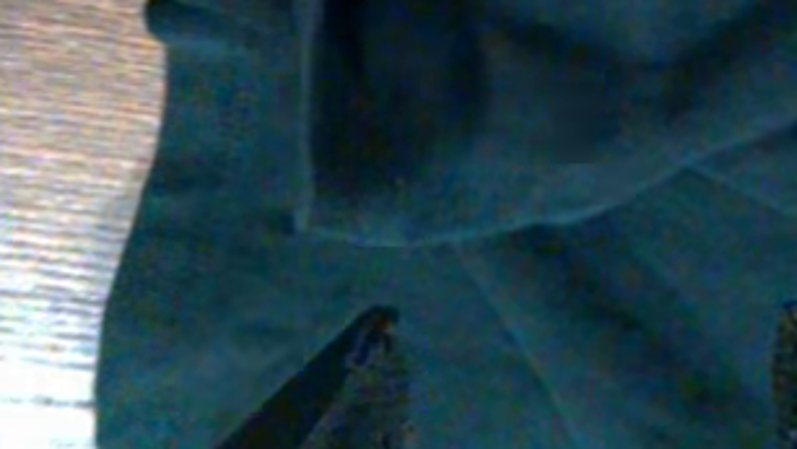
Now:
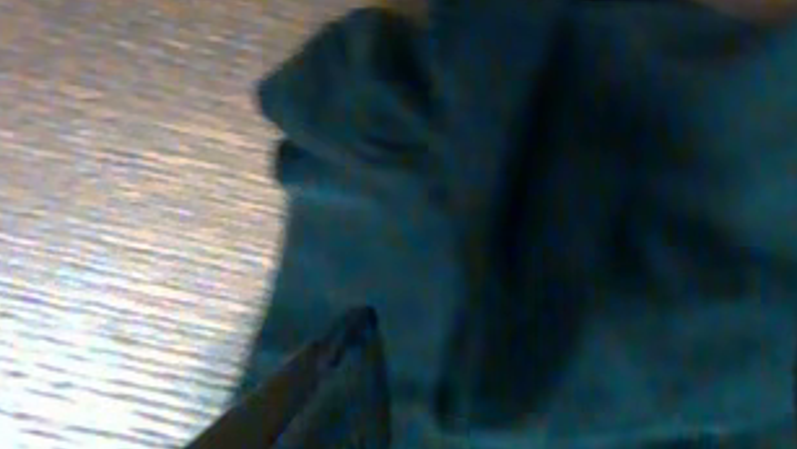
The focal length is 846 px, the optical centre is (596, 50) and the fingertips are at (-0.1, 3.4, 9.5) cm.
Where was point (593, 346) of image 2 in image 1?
[446, 146]
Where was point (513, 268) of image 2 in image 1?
[360, 71]
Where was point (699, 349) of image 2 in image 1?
[543, 143]
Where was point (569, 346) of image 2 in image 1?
[424, 147]
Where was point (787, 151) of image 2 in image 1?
out of view
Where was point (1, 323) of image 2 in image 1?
out of view
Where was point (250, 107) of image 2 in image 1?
out of view
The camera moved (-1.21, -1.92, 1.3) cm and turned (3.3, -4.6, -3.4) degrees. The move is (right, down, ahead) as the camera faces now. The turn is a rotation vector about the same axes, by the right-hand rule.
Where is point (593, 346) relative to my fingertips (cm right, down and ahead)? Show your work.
Match in image 1: (446, 146)
Lens distortion: small
Corrected for the turn = (446, 146) rotated by (-3.3, 4.6, 3.4) degrees = (507, 187)
Parallax in y = 187 - 346 = -159 px
Pixels from centre = 187 - 50 = 137 px
Depth = (focal length × move down - pixels from centre × move ahead) / parallax = (846 × (-1.92) - 137 × 1.3) / (-159) = (-1624.32 - 178.1) / (-159) = -1802.42 / (-159) = 11.3 cm
Right of the camera = (x - centre x) × depth / focal length = (593 - 596) × 11.3 / 846 = 0.0 cm
Down from the camera = (y - centre y) × depth / focal length = (346 - 50) × 11.3 / 846 = 4.0 cm
From the fingertips = (right, down, depth) - fingertips = (0.0, 4.0, 11.3) - (-0.1, 3.4, 9.5) = (0.1, 0.6, 1.8) cm
Would the fingertips close on that exact spot? maybe
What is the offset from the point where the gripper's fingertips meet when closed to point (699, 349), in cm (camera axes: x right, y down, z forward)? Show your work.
Match in image 1: (543, 143)
Lens distortion: small
Corrected for the turn = (543, 143) rotated by (-3.3, 4.6, 3.4) degrees = (604, 191)
Parallax in y = 191 - 349 = -158 px
Pixels from centre = 191 - 50 = 141 px
Depth = (focal length × move down - pixels from centre × move ahead) / parallax = (846 × (-1.92) - 141 × 1.3) / (-158) = (-1624.32 - 183.3) / (-158) = -1807.62 / (-158) = 11.4 cm
Right of the camera = (x - centre x) × depth / focal length = (699 - 596) × 11.4 / 846 = 1.4 cm
Down from the camera = (y - centre y) × depth / focal length = (349 - 50) × 11.4 / 846 = 4.0 cm
From the fingertips = (right, down, depth) - fingertips = (1.4, 4.0, 11.4) - (-0.1, 3.4, 9.5) = (1.5, 0.6, 1.9) cm
Would the fingertips close on that exact spot? maybe
